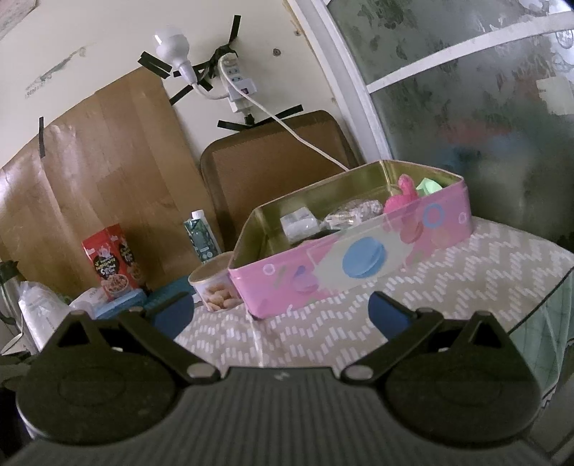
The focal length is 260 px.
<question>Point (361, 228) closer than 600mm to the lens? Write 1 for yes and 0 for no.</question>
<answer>1</answer>
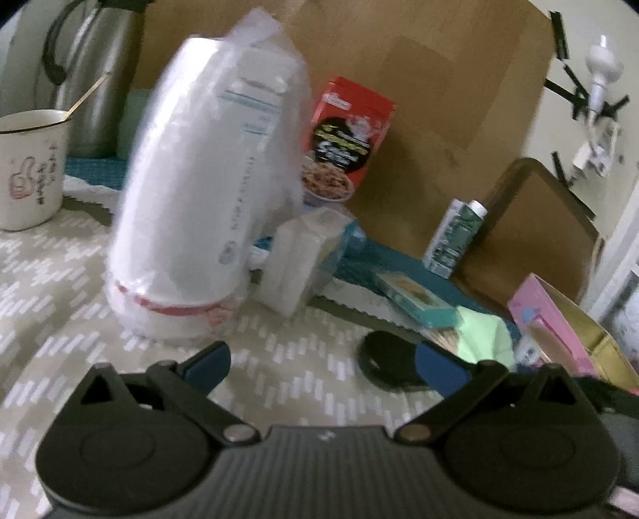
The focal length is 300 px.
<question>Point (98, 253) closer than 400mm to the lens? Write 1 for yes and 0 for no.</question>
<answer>1</answer>
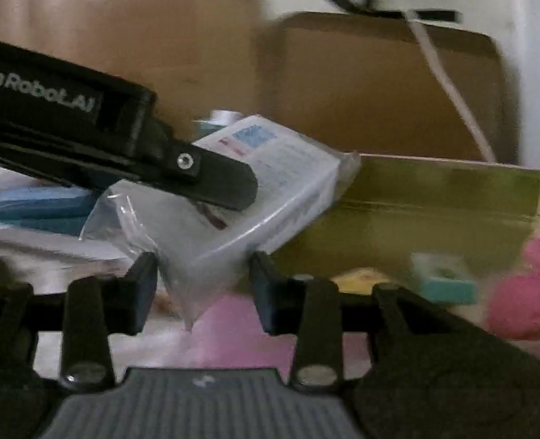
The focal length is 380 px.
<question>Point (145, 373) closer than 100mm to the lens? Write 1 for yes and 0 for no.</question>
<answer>1</answer>
